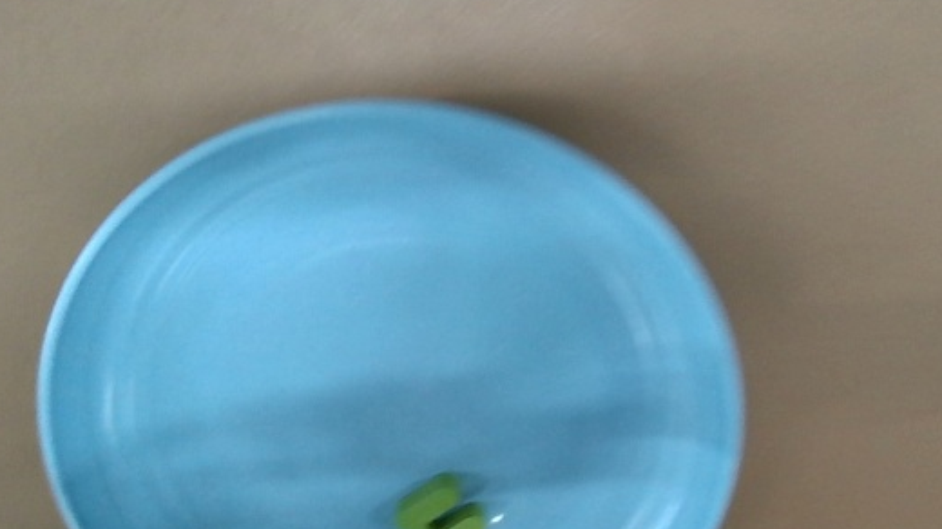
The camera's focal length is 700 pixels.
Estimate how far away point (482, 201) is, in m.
0.193
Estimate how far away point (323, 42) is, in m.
0.187
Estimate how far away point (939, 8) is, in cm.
19.5
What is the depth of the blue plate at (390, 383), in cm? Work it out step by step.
Actual span ≈ 19.5 cm
Edges: (38, 408), (741, 408)
Span in the image = 741 - 38 = 703 px
Depth = focal length × actual span / span in the image = 700 × 19.5 / 703 = 19.4 cm
